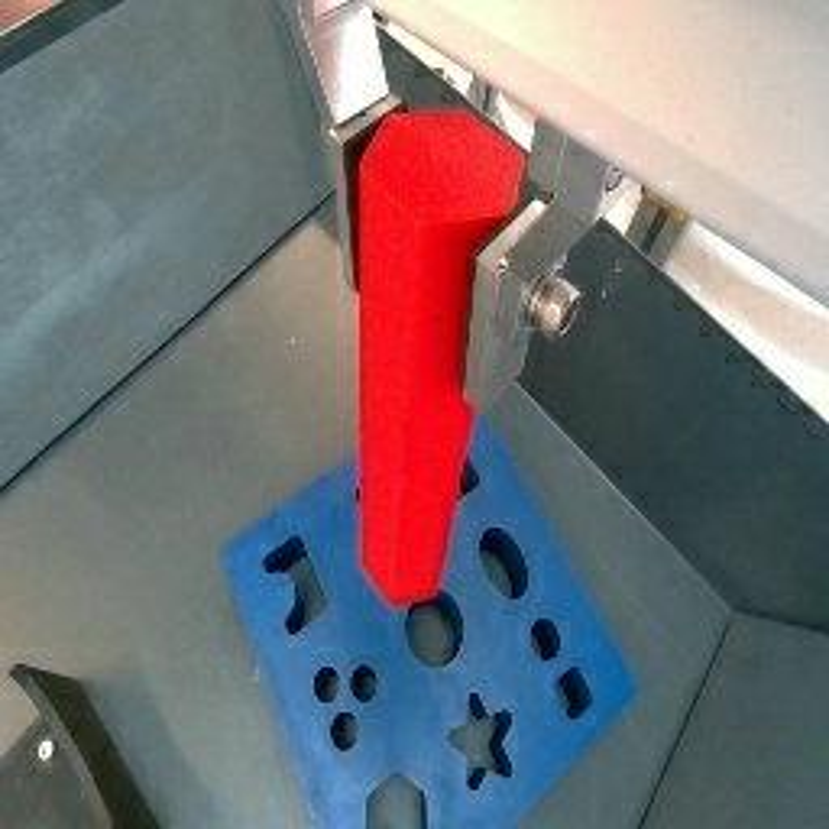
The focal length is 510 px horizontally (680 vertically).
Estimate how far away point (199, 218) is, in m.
0.50
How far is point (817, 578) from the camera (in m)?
0.37
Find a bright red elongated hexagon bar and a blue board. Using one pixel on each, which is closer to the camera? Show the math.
Bright red elongated hexagon bar: pixel (432, 189), depth ≈ 11.7 cm
Blue board: pixel (474, 701), depth ≈ 36.9 cm
Compare the depths: 11.7 < 36.9
Answer: bright red elongated hexagon bar
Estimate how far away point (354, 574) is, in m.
0.38
